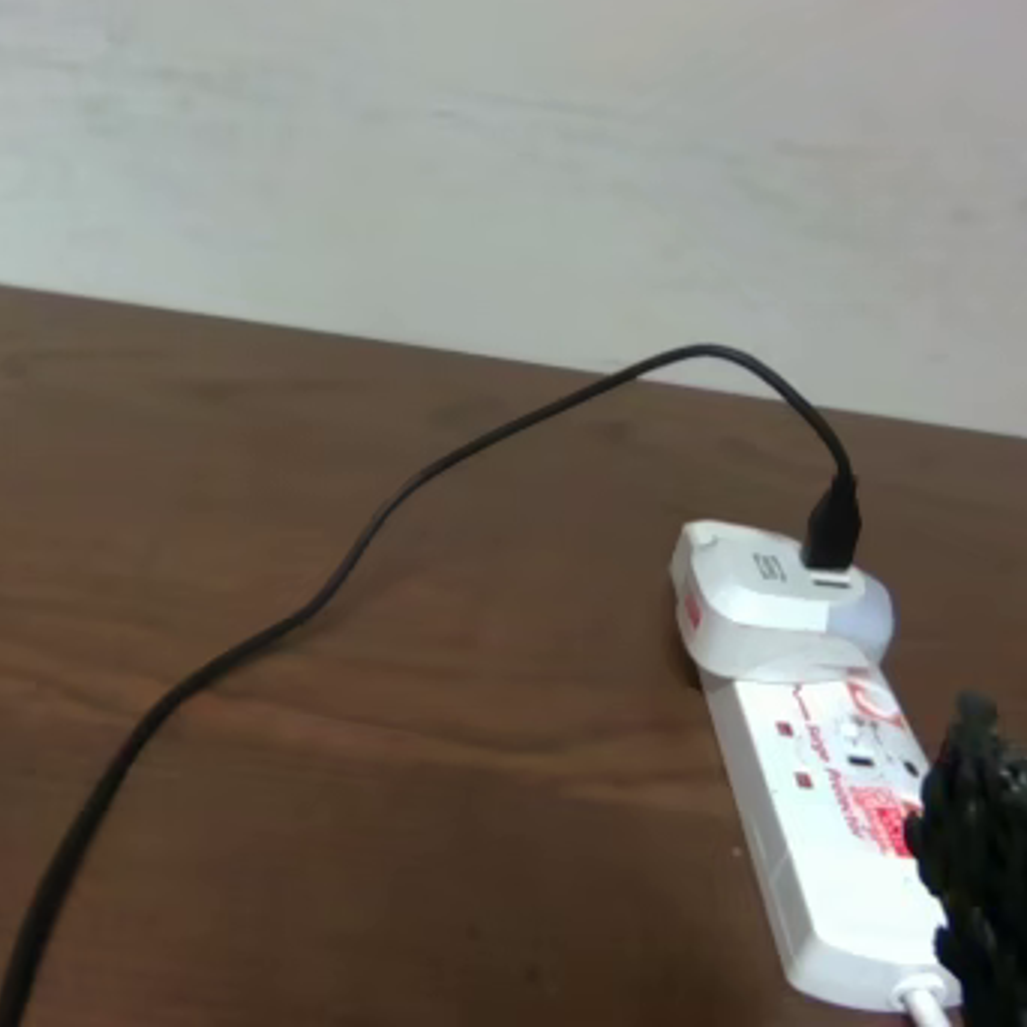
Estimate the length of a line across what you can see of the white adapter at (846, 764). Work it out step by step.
True size ≈ 6.0 cm
Opposite edges: (734, 790), (921, 748)
Size in pixels = √((921 - 734)² + (790 - 748)²) = 192 px
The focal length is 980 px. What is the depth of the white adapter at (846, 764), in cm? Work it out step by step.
Depth = focal length · true size / size in pixels = 980 · 6.0 / 192 = 30.6 cm
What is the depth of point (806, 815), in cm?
28.9
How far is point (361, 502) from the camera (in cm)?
45.2
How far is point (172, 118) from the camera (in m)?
0.56
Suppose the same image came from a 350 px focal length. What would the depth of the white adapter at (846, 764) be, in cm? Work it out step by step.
Depth = focal length · true size / size in pixels = 350 · 6.0 / 192 = 10.9 cm
